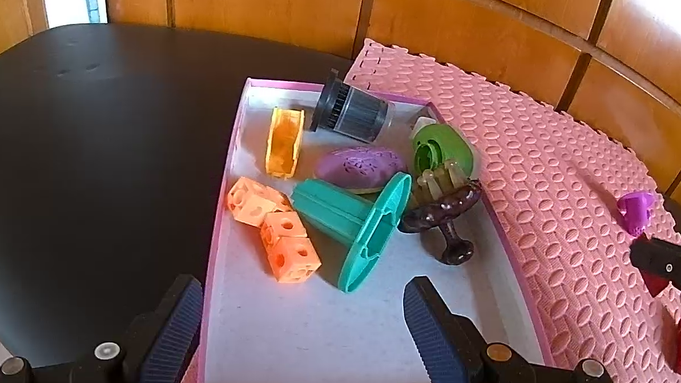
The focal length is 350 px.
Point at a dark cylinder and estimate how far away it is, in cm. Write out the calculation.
Position in the image: (350, 113)
Edges: (318, 98), (380, 131)
Size in the image = √((380 - 318)² + (131 - 98)²) = 70 px
Physical size ≈ 5.8 cm
Depth = focal length · physical size / size in the image = 350 · 5.8 / 70 = 29.0 cm
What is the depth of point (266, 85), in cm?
31.5
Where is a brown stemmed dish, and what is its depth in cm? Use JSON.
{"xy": [447, 222], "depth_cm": 22.0}
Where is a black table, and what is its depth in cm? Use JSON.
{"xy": [65, 142], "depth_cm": 32.8}
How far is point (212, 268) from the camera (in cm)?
17.1
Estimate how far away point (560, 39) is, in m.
0.42
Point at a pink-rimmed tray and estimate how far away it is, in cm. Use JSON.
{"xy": [282, 382], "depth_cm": 15.8}
